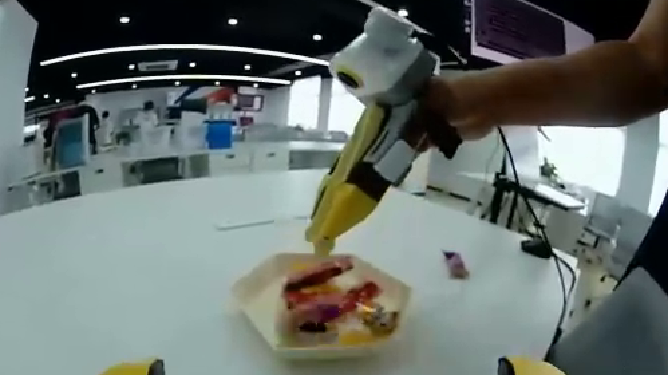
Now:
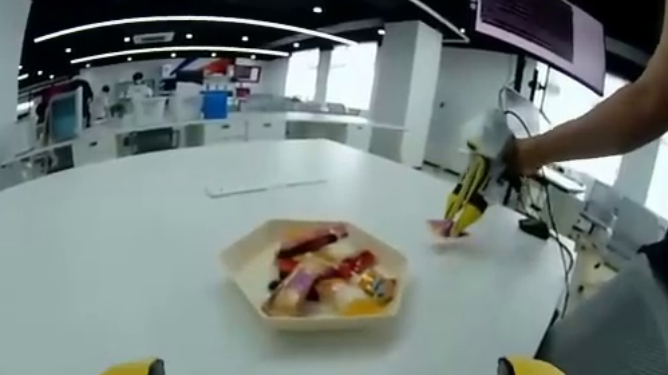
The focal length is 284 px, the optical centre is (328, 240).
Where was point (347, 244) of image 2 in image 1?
[352, 276]
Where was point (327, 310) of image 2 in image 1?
[333, 340]
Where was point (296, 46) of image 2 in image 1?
[298, 74]
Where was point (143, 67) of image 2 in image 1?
[149, 95]
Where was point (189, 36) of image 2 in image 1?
[192, 65]
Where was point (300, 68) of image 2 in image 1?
[302, 97]
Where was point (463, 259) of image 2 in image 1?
[466, 284]
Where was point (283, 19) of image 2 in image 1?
[284, 47]
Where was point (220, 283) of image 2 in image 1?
[229, 314]
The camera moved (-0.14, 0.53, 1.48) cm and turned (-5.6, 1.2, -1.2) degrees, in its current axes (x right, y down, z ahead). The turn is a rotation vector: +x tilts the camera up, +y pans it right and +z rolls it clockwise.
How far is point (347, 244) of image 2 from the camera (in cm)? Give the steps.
Match in image 1: (352, 276)
Lens distortion: small
Corrected for the turn = (352, 276) rotated by (5.6, -1.2, 1.2) degrees = (345, 248)
Disparity in y = 248 - 244 = 4 px, too small to triangulate
Depth by eye ~ 40.0 cm
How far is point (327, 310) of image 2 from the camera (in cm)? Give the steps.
Match in image 1: (333, 340)
Lens distortion: small
Corrected for the turn = (333, 340) rotated by (5.6, -1.2, 1.2) degrees = (325, 310)
Disparity in x = 325 - 327 = -2 px, too small to triangulate
Depth by eye ~ 27.7 cm
